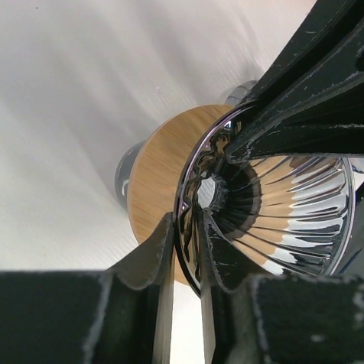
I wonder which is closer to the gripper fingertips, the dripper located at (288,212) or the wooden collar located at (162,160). The wooden collar is closer.
